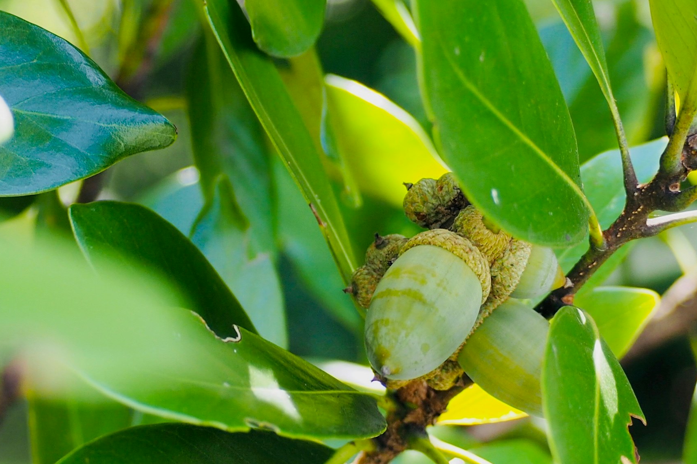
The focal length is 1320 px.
**Estimate how far from the lens the acorn @ (425, 305) is.**
203 millimetres

**For this image, determine the depth of point (64, 97).**
215 millimetres

**The cluster of acorn @ (455, 298) is how far from the camera?**
204 millimetres

**I need the actual distance from the acorn @ (425, 305) to the cluster of acorn @ (455, 298), not the on-screen one.**
5 millimetres

